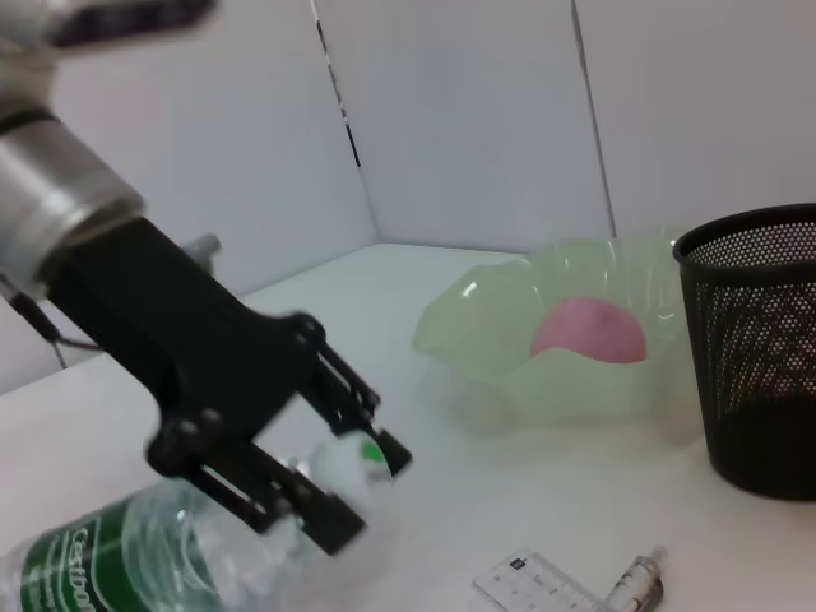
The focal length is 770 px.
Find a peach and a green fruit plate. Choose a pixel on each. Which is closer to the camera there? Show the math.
Peach: pixel (588, 329), depth ≈ 44.1 cm
Green fruit plate: pixel (504, 334), depth ≈ 52.1 cm
Depths: 44.1 < 52.1
Closer to the camera: peach
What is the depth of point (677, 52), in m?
0.56
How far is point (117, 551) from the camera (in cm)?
27.5
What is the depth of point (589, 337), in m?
0.44
